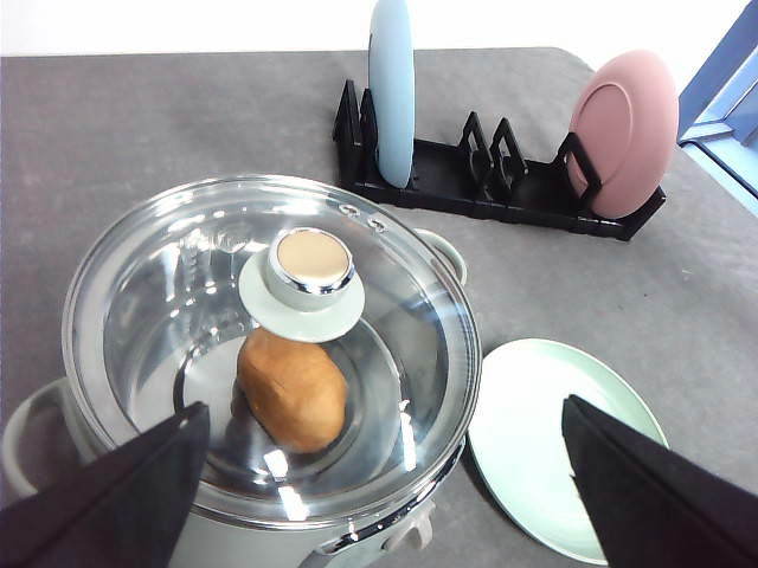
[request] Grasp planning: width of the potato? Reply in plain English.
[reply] The width across the potato works out to 8.9 cm.
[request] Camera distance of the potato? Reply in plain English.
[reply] Looking through the camera, the potato is about 34.4 cm away.
